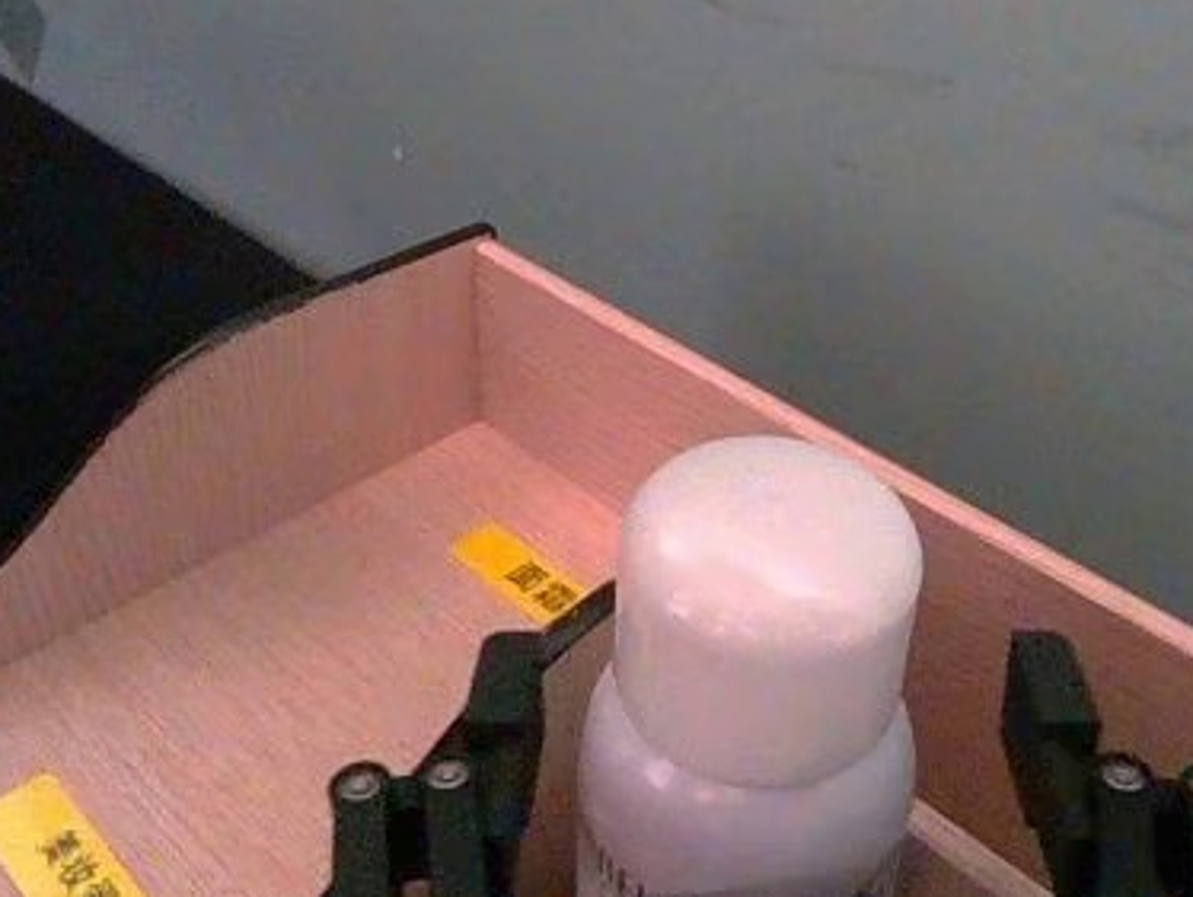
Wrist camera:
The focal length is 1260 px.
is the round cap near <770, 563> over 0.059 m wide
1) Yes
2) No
2
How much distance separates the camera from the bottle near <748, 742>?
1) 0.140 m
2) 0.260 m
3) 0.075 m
1
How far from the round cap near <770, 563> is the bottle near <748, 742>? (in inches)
0.8 in.
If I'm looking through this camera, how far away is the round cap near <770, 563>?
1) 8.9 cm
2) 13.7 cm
2
